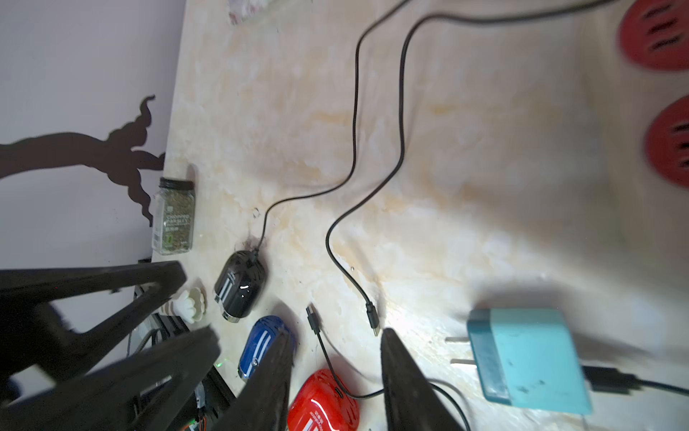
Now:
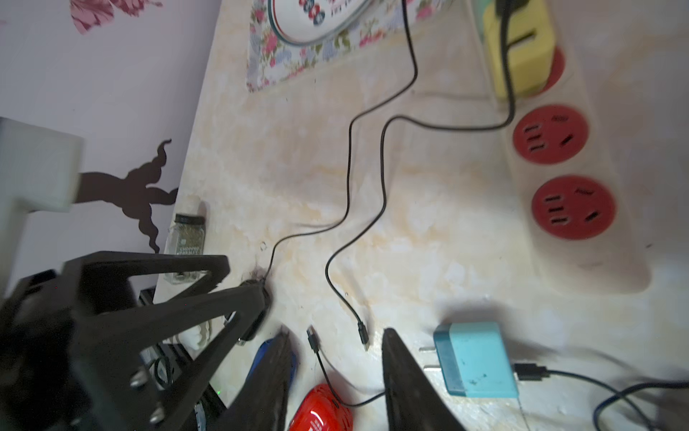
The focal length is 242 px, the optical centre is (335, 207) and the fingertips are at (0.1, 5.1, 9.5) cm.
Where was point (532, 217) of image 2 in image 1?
[643, 159]
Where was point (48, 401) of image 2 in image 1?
out of view
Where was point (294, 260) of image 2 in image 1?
[291, 228]
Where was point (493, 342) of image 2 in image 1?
[556, 338]
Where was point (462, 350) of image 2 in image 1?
[509, 348]
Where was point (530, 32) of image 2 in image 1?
out of view
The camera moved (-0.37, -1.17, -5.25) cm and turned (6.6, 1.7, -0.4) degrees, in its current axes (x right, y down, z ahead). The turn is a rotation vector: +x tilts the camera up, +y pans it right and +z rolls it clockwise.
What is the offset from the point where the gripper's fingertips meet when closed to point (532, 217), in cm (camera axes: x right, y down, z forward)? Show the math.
Match in image 1: (643, 159)
Lens distortion: small
Corrected for the turn = (643, 159) rotated by (-6.6, -1.7, 0.4) degrees = (621, 191)
Shift in x = 621 - 532 = 89 px
Pixels from centre = 621 - 335 = 286 px
Depth = (focal length · move right - pixels from centre · move ahead) / shift = (242 · (-0.37) - 286 · (-5.25)) / 89 = (-89.54 - (-1501.5)) / 89 = 1411.96 / 89 = 15.9 cm
Right of the camera = (x - centre x) · depth / focal length = (532 - 335) · 15.9 / 242 = 12.9 cm
Down from the camera = (y - centre y) · depth / focal length = (217 - 207) · 15.9 / 242 = 0.7 cm
From the fingertips = (right, down, depth) - fingertips = (12.9, 0.7, 15.9) - (0.1, 5.1, 9.5) = (12.8, -4.4, 6.4) cm
Between the fingers? no
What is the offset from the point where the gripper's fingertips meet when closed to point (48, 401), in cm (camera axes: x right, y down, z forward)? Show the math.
Match in image 1: out of view, so can't triangulate
Estimated depth ≈ 9.6 cm
Right of the camera ≈ -11.4 cm
Down from the camera ≈ 7.2 cm
From the fingertips = (right, down, depth) - fingertips = (-11.4, 7.2, 9.6) - (0.1, 5.1, 9.5) = (-11.5, 2.1, 0.1) cm
Between the fingers? no
